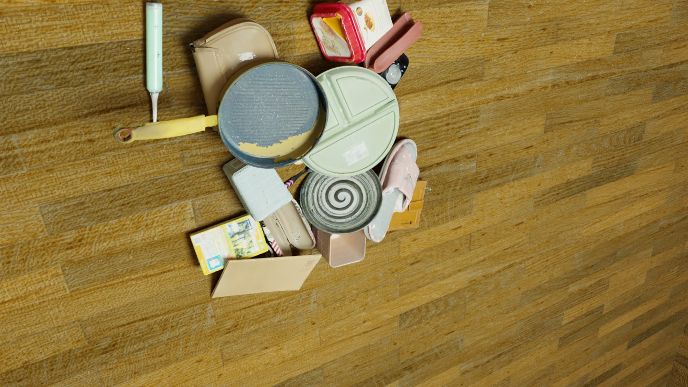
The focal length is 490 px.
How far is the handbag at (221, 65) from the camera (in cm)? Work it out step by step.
Edges: (202, 93), (269, 33)
True size ≈ 16.3 cm
Size in pixels = √((269 − 202)² + (93 − 33)²) = 90 px
Distance from the camera = focal length × true size / size in pixels = 490 × 16.3 / 90 = 88.7 cm
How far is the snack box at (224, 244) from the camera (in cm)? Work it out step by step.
Edges: (196, 256), (263, 231)
True size ≈ 14.6 cm
Size in pixels = √((263 − 196)² + (256 − 231)²) = 72 px
Distance from the camera = focal length × true size / size in pixels = 490 × 14.6 / 72 = 99.4 cm
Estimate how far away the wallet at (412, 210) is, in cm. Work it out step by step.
Edges: (419, 180), (403, 229)
True size ≈ 13.0 cm
Size in pixels = √((419 − 403)² + (229 − 180)²) = 52 px
Distance from the camera = focal length × true size / size in pixels = 490 × 13.0 / 52 = 122.5 cm
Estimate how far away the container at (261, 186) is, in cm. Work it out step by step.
Edges: (234, 158), (270, 214)
True size ≈ 13.3 cm
Size in pixels = √((270 − 234)² + (214 − 158)²) = 67 px
Distance from the camera = focal length × true size / size in pixels = 490 × 13.3 / 67 = 97.3 cm
